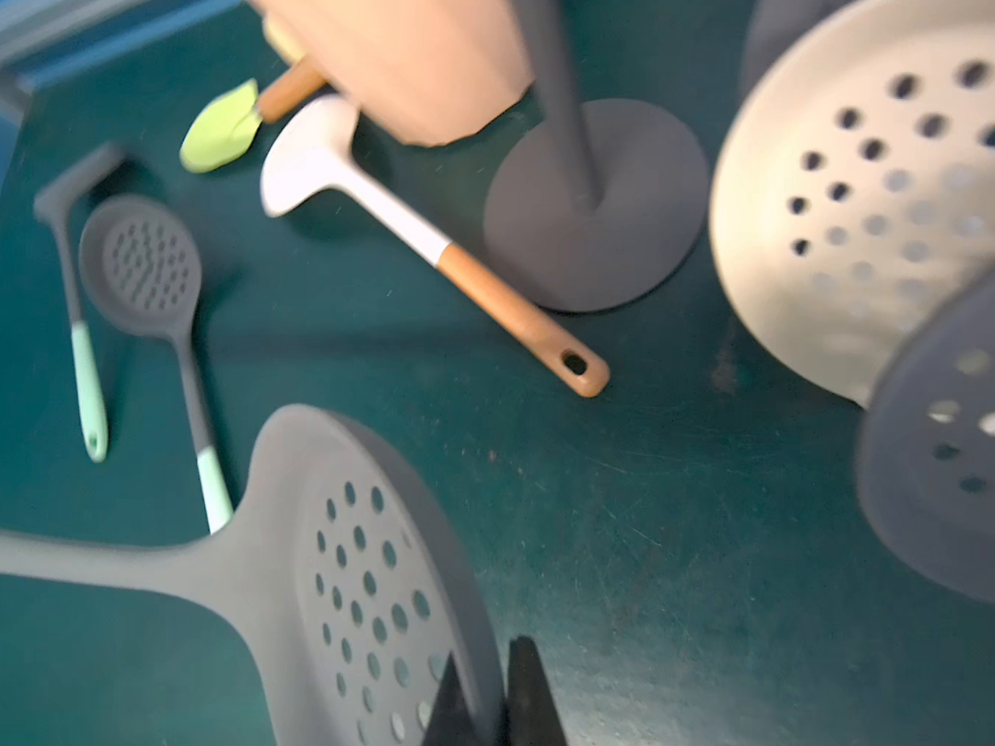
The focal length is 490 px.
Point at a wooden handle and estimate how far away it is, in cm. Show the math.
Location: (551, 343)
Opposite edges: (443, 251), (603, 387)
Apparent size = √((603 − 443)² + (387 − 251)²) = 210 px
Physical size ≈ 12.3 cm
Distance from the camera = focal length × physical size ÷ apparent size = 490 × 12.3 ÷ 210 = 28.7 cm
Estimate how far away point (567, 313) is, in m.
0.303
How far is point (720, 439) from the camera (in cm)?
25.8
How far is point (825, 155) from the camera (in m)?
0.149
